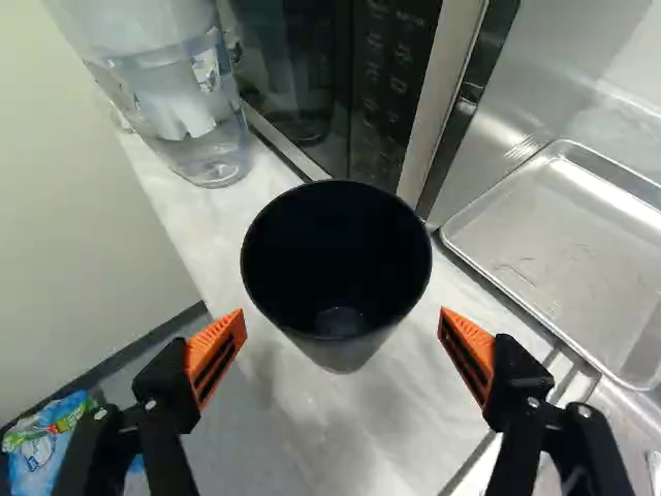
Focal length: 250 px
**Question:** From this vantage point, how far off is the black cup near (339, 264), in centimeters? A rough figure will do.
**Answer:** Around 20 cm.

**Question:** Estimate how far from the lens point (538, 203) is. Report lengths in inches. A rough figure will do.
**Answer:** Approximately 14 in.

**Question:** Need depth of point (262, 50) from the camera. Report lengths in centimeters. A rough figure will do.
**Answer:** Maybe 25 cm.

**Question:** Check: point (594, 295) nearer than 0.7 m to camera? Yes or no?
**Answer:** yes

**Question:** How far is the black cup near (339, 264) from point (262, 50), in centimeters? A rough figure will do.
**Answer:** My estimate is 24 cm.

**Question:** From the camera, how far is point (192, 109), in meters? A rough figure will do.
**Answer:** Depth: 0.29 m.

